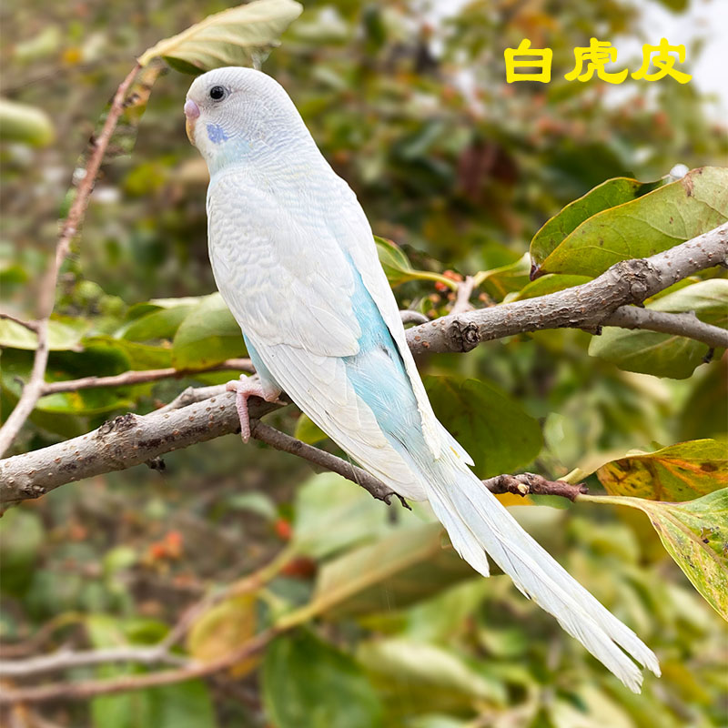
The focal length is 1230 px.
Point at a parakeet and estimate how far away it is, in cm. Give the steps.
Pixel: (352, 340)
Endpoints: (188, 95), (630, 686)
Apparent size = √((630 − 188)² + (686 − 95)²) = 738 px
Real size ≈ 18.0 cm
Distance from the camera = focal length × real size / apparent size = 1230 × 18.0 / 738 = 30.0 cm
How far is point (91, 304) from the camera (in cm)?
40.4
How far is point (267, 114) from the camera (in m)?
0.329
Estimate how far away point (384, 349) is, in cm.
28.9
